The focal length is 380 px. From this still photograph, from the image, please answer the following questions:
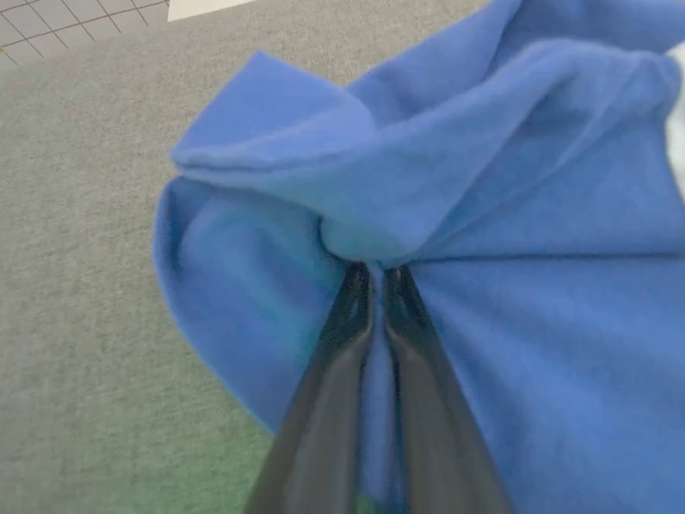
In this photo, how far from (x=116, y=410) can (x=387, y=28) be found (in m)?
0.165

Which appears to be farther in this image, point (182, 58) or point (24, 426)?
point (182, 58)

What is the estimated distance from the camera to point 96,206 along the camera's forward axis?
0.136m

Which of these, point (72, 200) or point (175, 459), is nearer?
point (175, 459)

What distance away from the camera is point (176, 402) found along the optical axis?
99mm

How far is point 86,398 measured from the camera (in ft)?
0.346

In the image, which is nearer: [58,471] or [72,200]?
[58,471]

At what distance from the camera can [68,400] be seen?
0.106 meters

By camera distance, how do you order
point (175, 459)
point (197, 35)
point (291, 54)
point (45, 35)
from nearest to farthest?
point (175, 459) < point (291, 54) < point (197, 35) < point (45, 35)

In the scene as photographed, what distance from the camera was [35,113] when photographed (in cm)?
17.5

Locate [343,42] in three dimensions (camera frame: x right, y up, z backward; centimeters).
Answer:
(0.1, 8.9, -15.3)

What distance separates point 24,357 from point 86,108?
11.1cm

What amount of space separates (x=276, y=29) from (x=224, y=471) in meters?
0.173

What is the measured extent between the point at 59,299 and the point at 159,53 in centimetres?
12.4

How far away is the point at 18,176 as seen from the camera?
6.10 inches

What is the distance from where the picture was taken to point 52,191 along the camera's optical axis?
0.145 meters

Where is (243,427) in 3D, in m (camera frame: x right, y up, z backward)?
(-0.024, -0.041, -0.093)

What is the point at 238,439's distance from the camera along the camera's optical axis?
3.61 inches

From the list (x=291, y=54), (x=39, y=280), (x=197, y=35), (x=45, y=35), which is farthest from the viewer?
(x=45, y=35)

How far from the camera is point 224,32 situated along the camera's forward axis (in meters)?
0.176

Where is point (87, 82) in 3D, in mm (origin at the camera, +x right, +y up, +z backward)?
(-121, 83, -179)

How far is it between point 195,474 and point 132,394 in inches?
1.11

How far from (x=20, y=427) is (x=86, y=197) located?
0.076 metres
